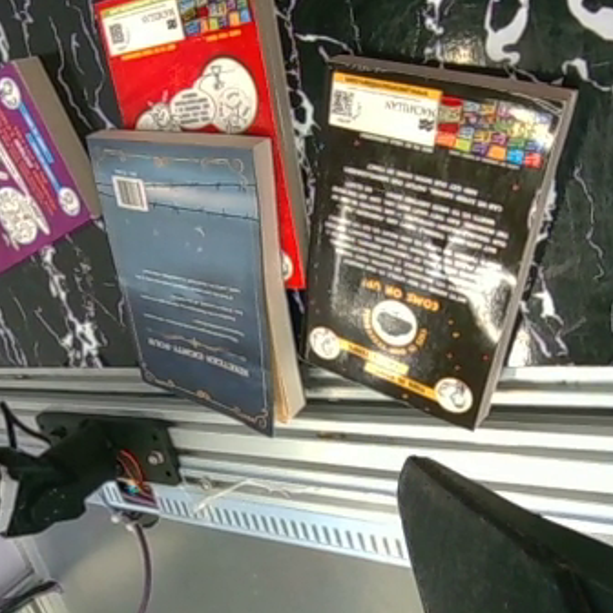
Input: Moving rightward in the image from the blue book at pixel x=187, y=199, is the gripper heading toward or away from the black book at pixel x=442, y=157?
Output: Toward.
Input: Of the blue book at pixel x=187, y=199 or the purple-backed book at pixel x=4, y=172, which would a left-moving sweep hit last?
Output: The purple-backed book.
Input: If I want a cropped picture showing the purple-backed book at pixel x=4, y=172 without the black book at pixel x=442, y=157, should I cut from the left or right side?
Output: Right.
